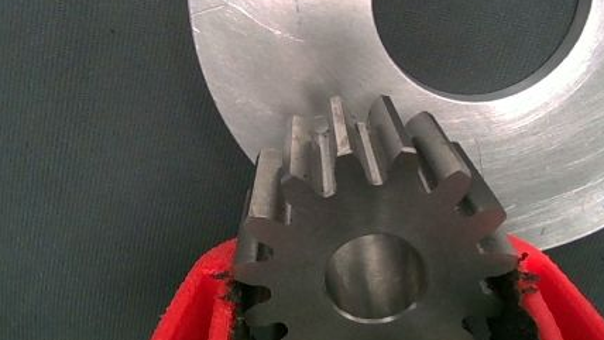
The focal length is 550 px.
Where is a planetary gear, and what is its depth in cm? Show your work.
Pixel: (366, 210)
Endpoints: (252, 192), (495, 302)
Span in pixels = √((495 − 252)² + (302 − 192)²) = 267 px
Physical span ≈ 4.0 cm
Depth = focal length × physical span ÷ span in pixels = 550 × 4.0 ÷ 267 = 8.2 cm
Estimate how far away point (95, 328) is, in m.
0.142
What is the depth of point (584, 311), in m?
0.072
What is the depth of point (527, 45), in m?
0.121
